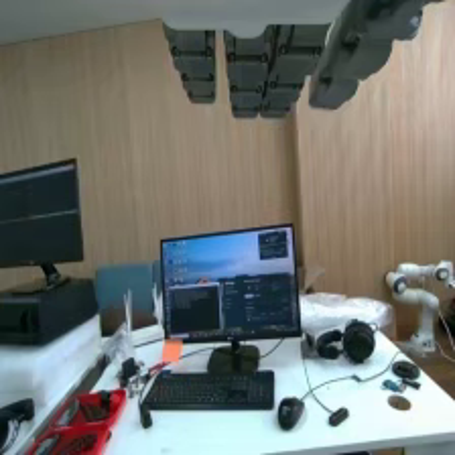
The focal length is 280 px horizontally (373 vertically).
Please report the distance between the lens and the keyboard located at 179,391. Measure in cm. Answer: Close to 96.1 centimeters.
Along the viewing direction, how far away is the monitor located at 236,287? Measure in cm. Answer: It's 108.4 centimeters away.
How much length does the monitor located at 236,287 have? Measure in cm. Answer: Maybe 53.1 centimeters.
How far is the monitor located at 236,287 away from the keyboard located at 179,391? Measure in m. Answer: I get 0.344 meters.
